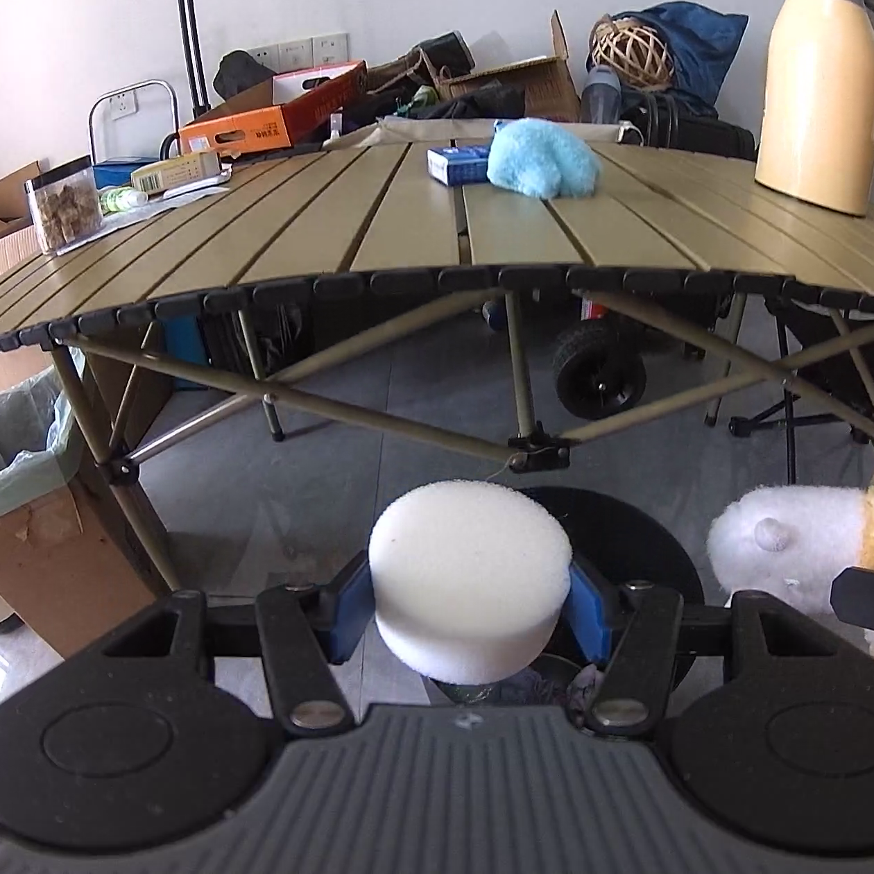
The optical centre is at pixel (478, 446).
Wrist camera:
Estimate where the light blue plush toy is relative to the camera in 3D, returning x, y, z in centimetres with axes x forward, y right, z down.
33.6, 4.7, -20.2
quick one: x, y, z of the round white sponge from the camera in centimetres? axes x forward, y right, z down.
12.4, -0.1, 3.1
